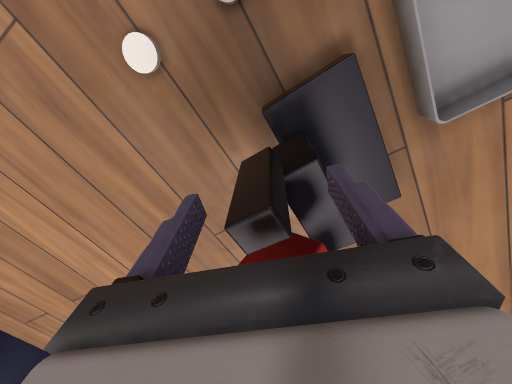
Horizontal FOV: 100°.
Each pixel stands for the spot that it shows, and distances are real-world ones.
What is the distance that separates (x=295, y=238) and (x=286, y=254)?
0.047 ft

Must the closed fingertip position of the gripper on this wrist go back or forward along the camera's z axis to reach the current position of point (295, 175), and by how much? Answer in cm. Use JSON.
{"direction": "forward", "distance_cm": 2.1}

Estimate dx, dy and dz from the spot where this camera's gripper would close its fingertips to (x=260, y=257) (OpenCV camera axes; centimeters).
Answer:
(-0.1, 4.9, 1.0)

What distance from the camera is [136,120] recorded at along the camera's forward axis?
0.873 feet

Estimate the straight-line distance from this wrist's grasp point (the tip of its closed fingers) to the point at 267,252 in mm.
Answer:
47

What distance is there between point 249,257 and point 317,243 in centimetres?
5.6

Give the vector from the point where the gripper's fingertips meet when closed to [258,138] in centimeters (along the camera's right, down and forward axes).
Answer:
(-0.1, -6.7, 11.8)

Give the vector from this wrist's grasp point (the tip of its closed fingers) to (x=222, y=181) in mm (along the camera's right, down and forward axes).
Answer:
(-52, -15, 152)

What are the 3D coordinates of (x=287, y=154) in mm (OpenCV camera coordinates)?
(30, -36, 204)

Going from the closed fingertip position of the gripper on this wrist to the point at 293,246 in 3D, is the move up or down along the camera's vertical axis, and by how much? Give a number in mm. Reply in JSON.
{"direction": "down", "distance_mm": 38}

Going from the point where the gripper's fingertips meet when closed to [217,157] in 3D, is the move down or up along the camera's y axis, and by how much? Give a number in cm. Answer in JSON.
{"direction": "up", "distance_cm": 4.6}

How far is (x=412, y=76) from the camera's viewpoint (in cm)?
22.0

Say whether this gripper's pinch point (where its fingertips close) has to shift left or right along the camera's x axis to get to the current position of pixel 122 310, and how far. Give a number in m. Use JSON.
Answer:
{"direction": "left", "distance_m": 0.043}

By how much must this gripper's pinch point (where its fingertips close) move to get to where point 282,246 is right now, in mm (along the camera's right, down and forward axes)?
(15, 40, 7)

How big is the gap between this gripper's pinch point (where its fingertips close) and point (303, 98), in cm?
12.2

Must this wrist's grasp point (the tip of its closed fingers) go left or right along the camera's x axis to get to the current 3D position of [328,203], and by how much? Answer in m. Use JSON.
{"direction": "right", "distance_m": 0.058}

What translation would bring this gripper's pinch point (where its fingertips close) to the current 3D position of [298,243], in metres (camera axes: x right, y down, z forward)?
(0.026, 0.036, 0.000)

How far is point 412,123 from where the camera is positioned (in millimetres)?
253

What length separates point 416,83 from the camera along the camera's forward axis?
219mm

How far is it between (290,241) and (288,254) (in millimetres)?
12
